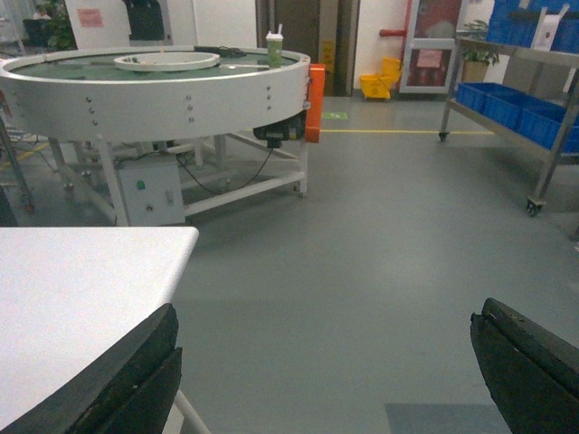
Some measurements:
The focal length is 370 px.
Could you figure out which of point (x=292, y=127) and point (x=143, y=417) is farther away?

point (x=292, y=127)

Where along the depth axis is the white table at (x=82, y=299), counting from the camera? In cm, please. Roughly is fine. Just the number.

47

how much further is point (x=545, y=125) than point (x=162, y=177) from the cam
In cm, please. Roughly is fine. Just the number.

51

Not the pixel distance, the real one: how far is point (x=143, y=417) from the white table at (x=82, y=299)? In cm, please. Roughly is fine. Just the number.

47

